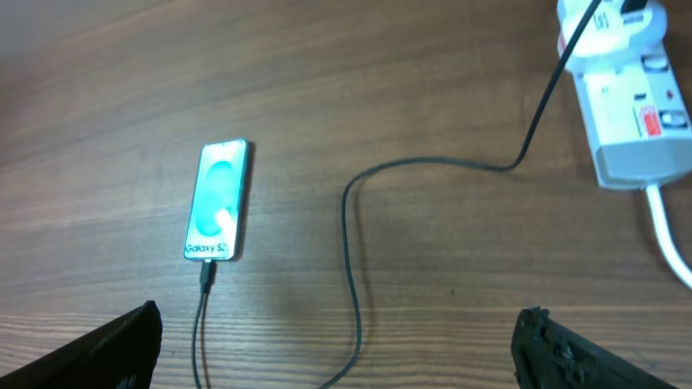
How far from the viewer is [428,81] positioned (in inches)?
15.88

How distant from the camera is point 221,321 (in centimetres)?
38.2

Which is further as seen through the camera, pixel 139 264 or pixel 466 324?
pixel 139 264

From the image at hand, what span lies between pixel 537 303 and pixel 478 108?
0.193 meters

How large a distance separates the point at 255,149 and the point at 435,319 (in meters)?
0.280

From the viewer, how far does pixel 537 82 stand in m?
0.364

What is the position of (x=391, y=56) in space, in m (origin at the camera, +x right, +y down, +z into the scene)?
(0.054, -0.162, 0.430)

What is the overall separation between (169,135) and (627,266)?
20.90 inches

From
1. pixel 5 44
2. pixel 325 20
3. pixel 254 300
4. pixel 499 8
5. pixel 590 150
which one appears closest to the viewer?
pixel 590 150

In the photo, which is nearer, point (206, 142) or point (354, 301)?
point (354, 301)

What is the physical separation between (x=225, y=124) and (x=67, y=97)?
36.3cm

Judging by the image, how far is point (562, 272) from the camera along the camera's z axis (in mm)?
303

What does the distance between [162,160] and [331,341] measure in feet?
1.093

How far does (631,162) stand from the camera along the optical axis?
29.4cm

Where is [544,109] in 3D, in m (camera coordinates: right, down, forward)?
(0.191, -0.081, 0.353)

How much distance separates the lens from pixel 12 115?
65.0 centimetres

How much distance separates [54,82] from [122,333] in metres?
0.779

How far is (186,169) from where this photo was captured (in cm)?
46.9

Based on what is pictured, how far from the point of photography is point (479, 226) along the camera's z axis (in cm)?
33.5

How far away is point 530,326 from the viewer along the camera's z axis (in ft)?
0.290

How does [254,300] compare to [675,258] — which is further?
[254,300]

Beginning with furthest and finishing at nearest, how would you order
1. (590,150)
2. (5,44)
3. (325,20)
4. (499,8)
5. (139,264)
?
(5,44), (325,20), (139,264), (499,8), (590,150)

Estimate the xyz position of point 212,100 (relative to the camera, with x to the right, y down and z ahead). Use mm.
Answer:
(-184, -129, 498)
